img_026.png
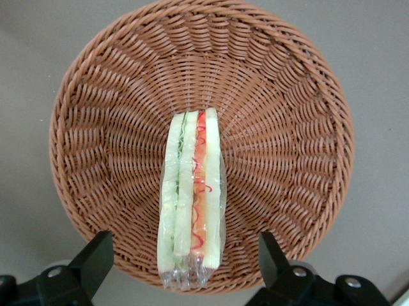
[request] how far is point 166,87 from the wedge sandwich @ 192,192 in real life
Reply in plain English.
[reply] Estimated: 12.4 cm.
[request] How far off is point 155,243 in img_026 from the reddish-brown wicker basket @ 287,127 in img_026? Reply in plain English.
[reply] It comes to 20.0 cm.
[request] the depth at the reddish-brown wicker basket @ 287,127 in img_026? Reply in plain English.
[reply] Approximately 26.5 cm.
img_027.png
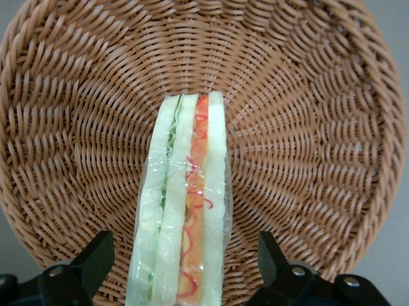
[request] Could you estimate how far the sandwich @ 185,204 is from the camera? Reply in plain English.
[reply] Estimated at 14.0 cm.
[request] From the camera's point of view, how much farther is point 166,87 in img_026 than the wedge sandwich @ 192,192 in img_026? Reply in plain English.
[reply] Roughly 6.2 cm farther from the camera.
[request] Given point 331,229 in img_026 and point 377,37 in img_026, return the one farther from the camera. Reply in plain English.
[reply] The more distant is point 331,229 in img_026.
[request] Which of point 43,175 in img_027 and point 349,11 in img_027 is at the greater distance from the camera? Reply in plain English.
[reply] Point 43,175 in img_027.
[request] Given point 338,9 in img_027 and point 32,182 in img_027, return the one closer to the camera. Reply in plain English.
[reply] The nearer one is point 338,9 in img_027.
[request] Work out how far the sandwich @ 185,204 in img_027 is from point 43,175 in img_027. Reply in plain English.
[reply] Approximately 13.7 cm.
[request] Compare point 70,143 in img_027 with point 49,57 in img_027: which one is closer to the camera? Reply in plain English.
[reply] Point 49,57 in img_027 is in front.
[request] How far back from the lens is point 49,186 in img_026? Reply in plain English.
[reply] Estimated at 31.0 cm.
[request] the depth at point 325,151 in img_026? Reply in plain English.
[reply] Around 23.9 cm.
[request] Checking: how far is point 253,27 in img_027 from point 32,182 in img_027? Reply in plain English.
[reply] Just about 21.1 cm.
